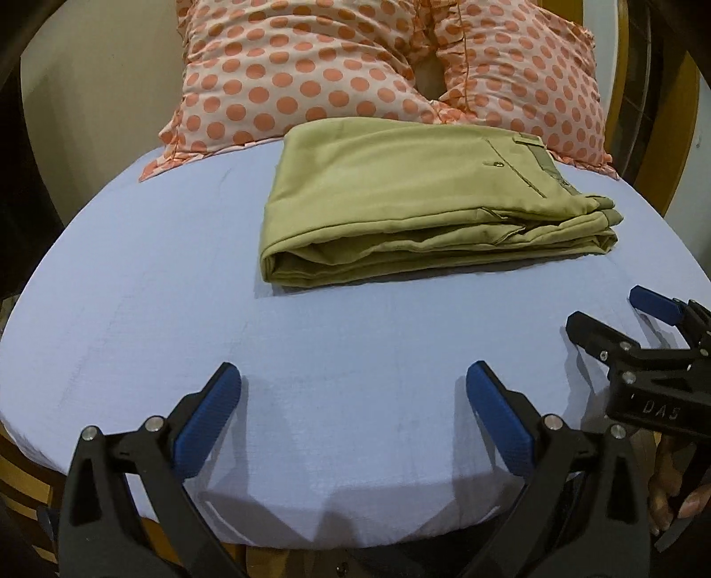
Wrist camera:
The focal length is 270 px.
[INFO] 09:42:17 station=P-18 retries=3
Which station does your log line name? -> The log line names station P-18.
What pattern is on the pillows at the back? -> Orange polka dots
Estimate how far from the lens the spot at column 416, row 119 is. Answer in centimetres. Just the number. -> 35.5
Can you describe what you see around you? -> A folded olive-green garment lies on a pale blue surface, with two patterned pillows behind it. Gripper jaws with blue pads reach in from the bottom, and another gripper with a hand near it is at the right edge.
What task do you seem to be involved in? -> Folding clothing
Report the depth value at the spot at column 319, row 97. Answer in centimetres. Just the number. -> 30.7
